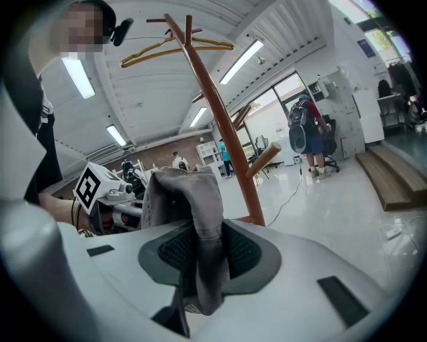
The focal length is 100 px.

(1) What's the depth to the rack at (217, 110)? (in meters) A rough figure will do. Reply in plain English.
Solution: I'd estimate 0.2 m.
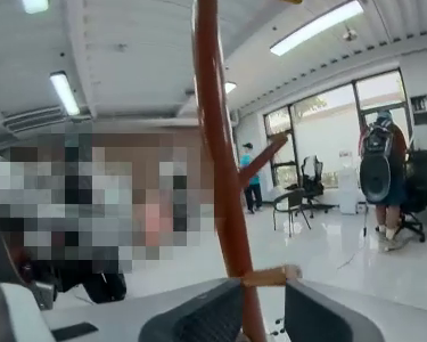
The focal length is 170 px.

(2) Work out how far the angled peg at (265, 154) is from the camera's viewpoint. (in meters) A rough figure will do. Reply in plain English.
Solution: Looks like 0.2 m.
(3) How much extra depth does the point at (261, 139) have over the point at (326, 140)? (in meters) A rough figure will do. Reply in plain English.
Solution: That's about 1.5 m.
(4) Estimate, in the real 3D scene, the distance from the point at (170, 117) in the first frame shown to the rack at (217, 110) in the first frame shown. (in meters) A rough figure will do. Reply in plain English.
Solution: Roughly 3.7 m.
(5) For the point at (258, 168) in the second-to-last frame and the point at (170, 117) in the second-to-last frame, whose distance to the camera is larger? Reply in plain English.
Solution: Looks like the point at (170, 117) in the second-to-last frame.
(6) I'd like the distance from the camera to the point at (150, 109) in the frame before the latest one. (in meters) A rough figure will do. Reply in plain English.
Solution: 2.2 m.
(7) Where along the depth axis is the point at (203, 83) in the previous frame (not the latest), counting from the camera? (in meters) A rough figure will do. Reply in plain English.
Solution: 0.2 m or so.
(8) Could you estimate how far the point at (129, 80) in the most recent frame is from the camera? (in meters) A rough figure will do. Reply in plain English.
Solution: I'd say 3.0 m.
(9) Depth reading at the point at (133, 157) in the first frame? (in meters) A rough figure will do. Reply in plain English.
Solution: 3.6 m or so.
